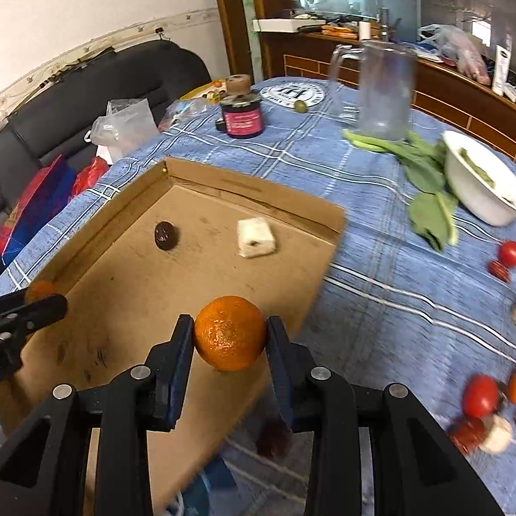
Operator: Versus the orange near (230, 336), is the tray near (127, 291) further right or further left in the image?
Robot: left
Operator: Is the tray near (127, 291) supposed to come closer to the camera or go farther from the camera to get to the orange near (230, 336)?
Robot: closer
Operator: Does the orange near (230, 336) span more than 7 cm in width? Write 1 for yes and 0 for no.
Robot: 0
